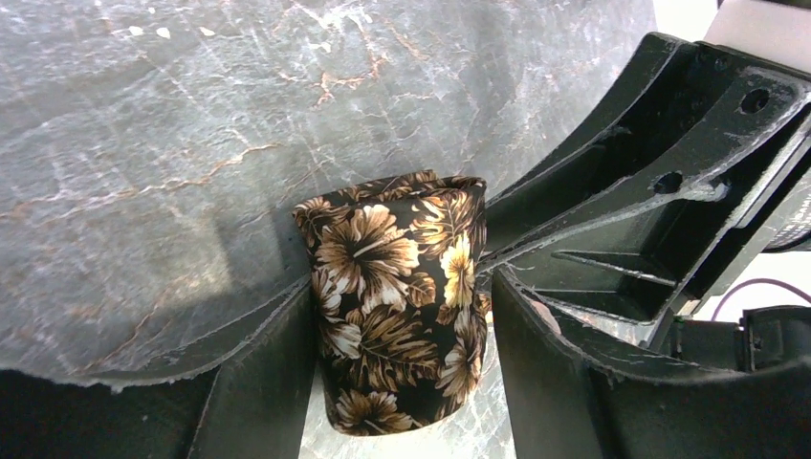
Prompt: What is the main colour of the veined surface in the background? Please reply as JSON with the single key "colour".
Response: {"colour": "grey"}

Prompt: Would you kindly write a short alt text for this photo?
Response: Folded floral fabric between black gripper fingers

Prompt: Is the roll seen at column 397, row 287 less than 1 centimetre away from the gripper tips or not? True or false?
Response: False

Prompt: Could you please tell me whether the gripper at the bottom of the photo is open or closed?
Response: Partly open, around the fabric

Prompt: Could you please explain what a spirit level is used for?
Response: A spirit level is used to check whether a surface is perfectly horizontal or vertical.

